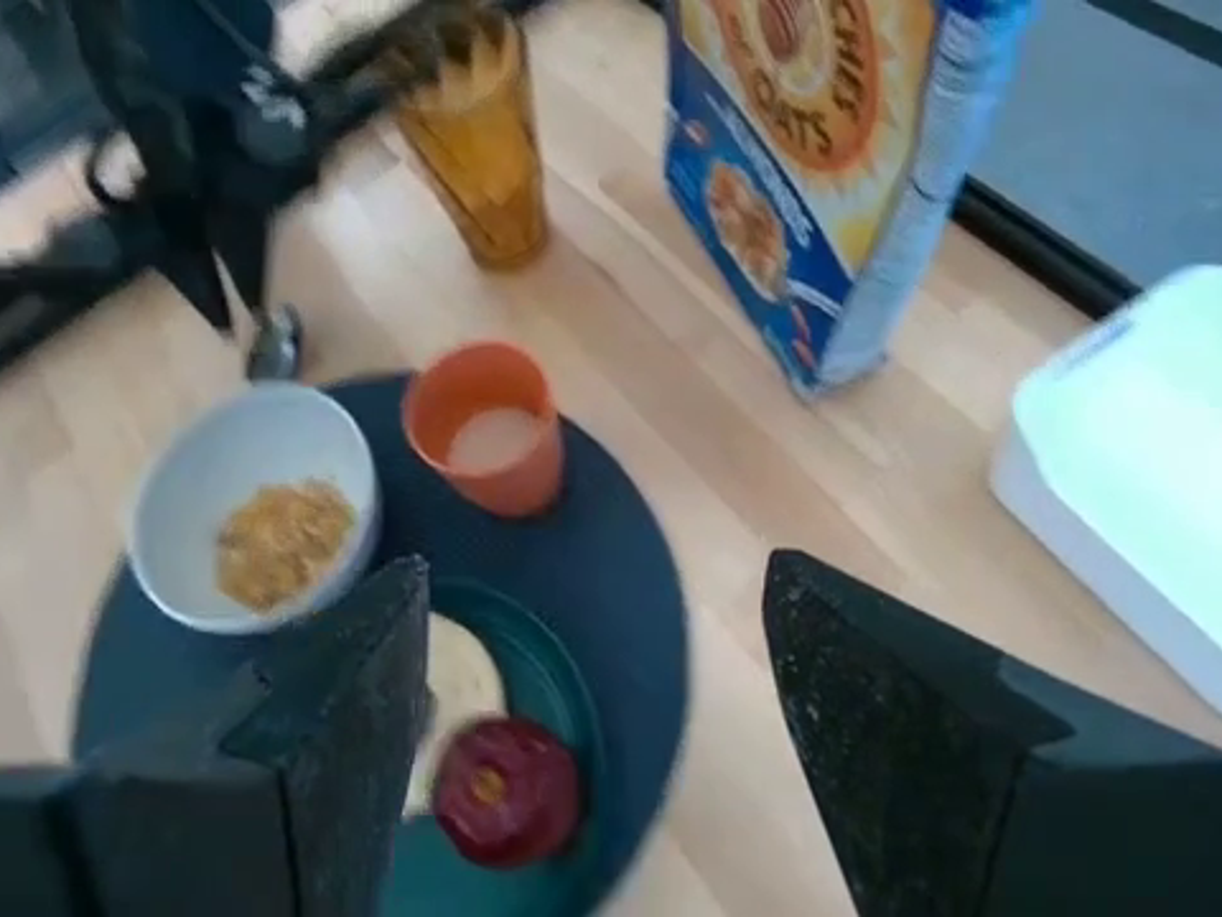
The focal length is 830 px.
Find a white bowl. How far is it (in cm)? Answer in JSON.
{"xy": [276, 436], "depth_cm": 54.2}
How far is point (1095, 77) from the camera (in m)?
1.59
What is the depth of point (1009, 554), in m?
0.45
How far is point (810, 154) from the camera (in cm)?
40.4
